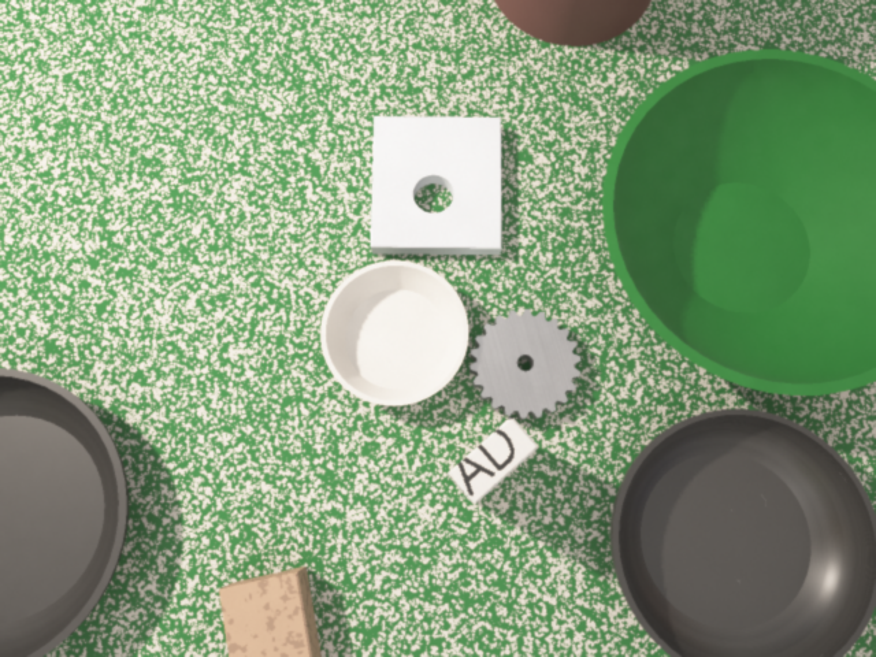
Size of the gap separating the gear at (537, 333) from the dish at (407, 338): 0.5 cm
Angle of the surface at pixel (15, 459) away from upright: 90°
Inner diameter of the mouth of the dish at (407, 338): 5.9 cm
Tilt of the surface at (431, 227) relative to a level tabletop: 0°
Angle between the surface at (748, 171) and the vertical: 52°
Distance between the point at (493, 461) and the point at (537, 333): 7.8 cm
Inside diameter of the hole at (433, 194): 1.9 cm
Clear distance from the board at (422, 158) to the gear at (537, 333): 2.9 cm
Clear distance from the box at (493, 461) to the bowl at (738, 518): 3.9 cm
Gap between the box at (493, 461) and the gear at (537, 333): 0.5 cm
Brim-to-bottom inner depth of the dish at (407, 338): 1.5 cm
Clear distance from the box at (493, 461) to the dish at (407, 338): 2.8 cm
